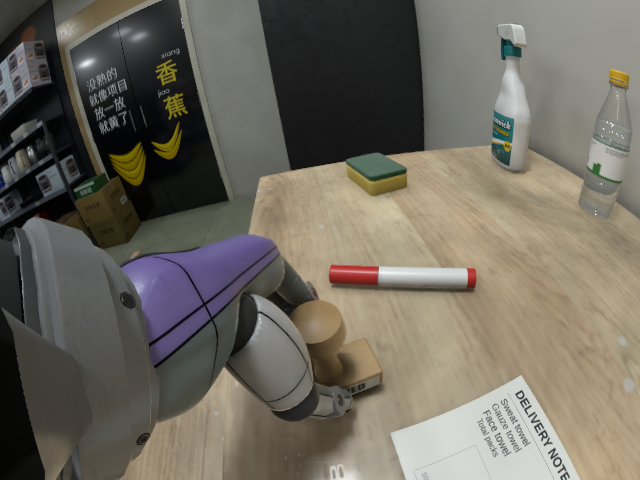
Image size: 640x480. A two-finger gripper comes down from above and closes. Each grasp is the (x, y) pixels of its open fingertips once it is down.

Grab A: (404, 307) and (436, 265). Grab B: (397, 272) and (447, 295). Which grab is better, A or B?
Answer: A

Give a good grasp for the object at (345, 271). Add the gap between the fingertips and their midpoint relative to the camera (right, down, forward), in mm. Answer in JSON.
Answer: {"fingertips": [[419, 306], [423, 264]], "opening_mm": 54, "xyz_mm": [92, 40, 242]}

